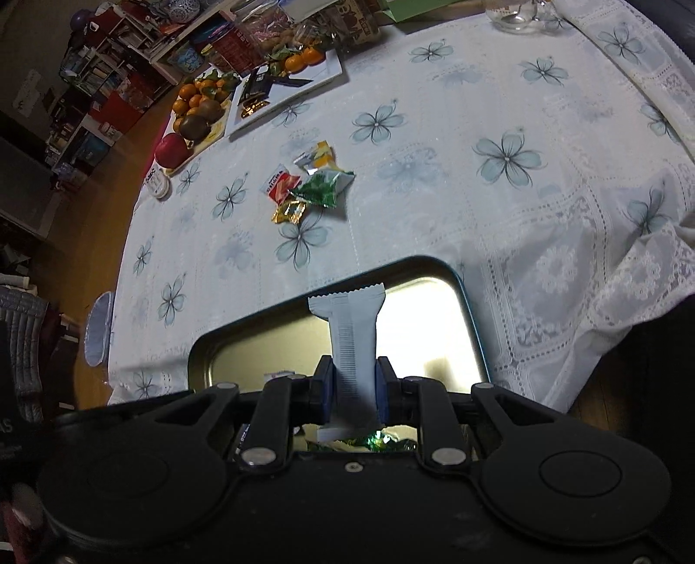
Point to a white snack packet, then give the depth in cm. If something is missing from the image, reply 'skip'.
column 353, row 334, 13.8 cm
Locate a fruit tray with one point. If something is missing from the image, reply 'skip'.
column 196, row 113
